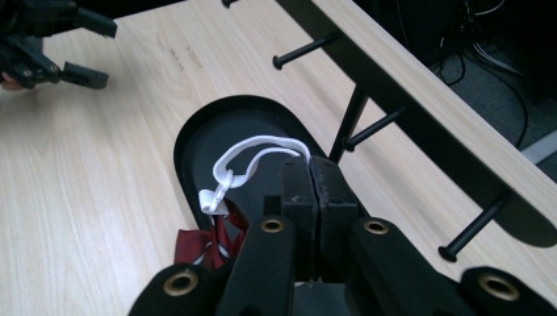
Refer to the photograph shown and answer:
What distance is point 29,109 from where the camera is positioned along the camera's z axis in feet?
1.214

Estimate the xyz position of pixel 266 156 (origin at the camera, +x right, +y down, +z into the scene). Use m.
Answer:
(-0.015, -0.002, 0.351)

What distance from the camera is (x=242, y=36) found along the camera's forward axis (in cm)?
46.2

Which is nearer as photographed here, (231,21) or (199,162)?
(199,162)

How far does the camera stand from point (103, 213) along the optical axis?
0.307 metres

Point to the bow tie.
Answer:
(204, 245)

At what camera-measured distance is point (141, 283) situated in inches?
10.84

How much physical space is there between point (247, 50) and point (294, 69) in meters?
0.082

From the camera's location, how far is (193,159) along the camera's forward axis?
1.127 feet

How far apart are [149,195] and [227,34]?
0.943ft

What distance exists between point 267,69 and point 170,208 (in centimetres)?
24.3

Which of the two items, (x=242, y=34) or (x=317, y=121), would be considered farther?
(x=242, y=34)

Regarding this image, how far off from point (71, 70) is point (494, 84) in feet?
5.999

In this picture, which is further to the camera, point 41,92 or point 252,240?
point 41,92

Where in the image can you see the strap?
(254, 154)

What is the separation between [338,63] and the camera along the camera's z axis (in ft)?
0.612

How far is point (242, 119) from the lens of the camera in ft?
1.229

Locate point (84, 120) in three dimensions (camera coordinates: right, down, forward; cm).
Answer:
(-25.0, -4.8, 36.6)

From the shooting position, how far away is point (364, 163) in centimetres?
35.5
